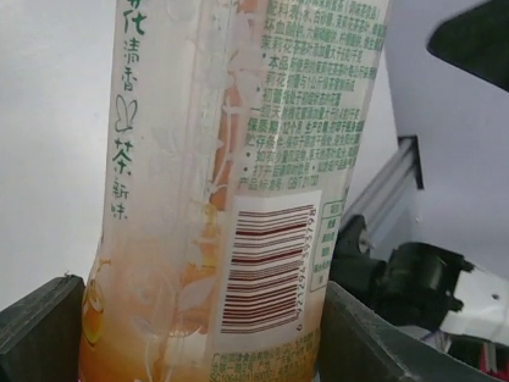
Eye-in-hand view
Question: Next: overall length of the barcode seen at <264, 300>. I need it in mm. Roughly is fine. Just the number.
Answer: 26

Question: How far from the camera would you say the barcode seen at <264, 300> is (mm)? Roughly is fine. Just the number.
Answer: 110

